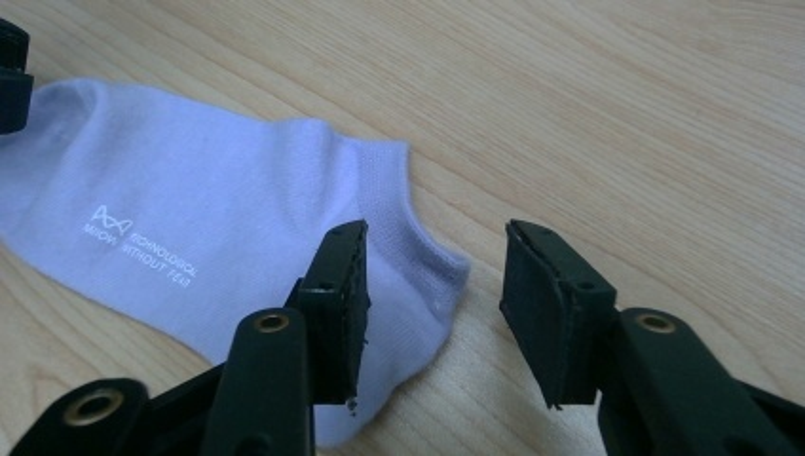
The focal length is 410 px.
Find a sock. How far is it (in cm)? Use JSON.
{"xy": [192, 236], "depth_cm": 13.6}
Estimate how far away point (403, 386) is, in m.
0.113
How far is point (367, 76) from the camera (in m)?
0.168
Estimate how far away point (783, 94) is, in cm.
14.7
